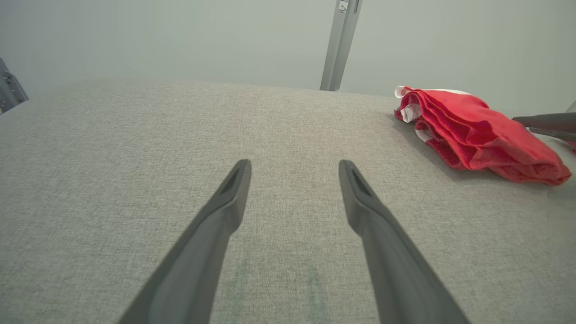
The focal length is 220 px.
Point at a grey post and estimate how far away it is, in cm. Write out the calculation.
Location: (339, 45)
Edge pixels: (328, 42), (350, 46)
Size in pixels = √((350 − 328)² + (46 − 42)²) = 22 px
True size ≈ 6.6 cm
Distance from the camera = focal length × true size ÷ size in pixels = 220 × 6.6 ÷ 22 = 66.0 cm
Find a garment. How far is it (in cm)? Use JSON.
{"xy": [480, 135], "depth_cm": 20.9}
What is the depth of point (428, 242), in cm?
17.1
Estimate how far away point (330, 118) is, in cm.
29.9
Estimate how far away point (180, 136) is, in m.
0.236
